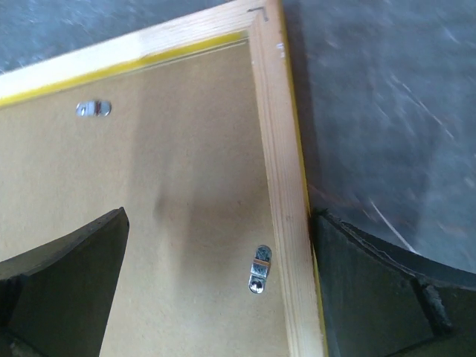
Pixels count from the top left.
[request] The small metal clip at <260, 267>: nearer than 6 cm to the end effector's fingertips?
[reply] yes
